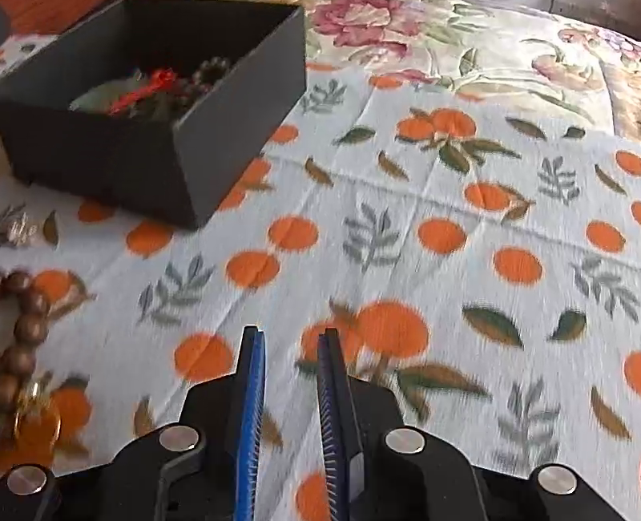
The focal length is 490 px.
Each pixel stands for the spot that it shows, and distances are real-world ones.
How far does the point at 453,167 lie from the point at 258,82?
0.103 meters

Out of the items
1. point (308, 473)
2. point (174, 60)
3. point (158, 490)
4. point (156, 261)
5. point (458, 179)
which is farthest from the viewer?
point (174, 60)

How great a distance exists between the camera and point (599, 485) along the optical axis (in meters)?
0.133

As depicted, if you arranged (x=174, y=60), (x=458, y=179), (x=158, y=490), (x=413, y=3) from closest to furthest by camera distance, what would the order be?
(x=158, y=490) < (x=458, y=179) < (x=174, y=60) < (x=413, y=3)

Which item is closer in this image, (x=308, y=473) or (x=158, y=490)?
(x=158, y=490)

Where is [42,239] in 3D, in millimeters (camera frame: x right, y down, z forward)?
(-130, -8, 206)

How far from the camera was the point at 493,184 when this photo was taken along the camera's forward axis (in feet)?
0.749

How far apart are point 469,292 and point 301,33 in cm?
16.2

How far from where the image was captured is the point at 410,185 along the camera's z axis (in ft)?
0.744

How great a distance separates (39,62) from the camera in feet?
0.724

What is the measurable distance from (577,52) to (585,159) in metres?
0.926

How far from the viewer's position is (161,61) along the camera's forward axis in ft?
0.946

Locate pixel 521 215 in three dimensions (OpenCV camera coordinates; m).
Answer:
(0.093, -0.020, 0.214)

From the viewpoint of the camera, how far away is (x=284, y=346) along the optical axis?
0.564ft

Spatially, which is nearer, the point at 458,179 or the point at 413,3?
the point at 458,179

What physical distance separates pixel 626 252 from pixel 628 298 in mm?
27

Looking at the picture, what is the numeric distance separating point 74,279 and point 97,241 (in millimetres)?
23

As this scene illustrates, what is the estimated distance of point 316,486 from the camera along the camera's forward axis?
13.9cm

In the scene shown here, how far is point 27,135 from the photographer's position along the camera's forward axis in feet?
0.656

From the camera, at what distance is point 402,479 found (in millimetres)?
78

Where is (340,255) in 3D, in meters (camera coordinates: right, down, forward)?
(0.008, -0.002, 0.200)

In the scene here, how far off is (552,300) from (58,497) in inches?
7.09

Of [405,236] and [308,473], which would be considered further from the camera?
[405,236]
